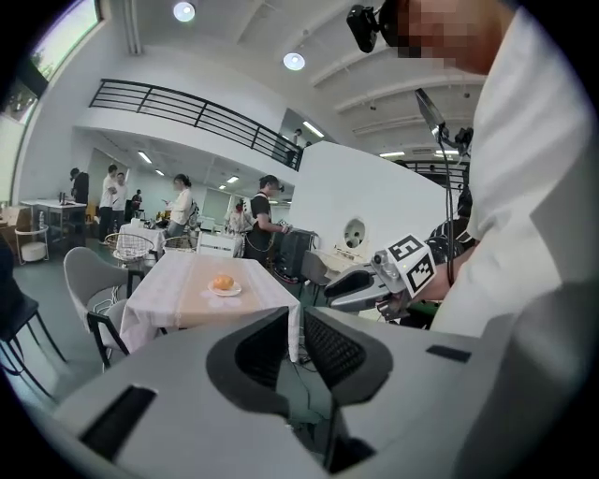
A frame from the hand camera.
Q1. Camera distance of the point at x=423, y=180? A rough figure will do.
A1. 182 cm.

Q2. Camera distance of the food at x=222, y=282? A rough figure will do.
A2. 56 cm.

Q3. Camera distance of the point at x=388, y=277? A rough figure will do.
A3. 21 cm.

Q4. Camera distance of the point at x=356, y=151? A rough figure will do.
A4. 280 cm.

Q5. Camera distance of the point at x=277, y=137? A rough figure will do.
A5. 370 cm.

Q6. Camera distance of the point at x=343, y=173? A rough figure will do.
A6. 300 cm.

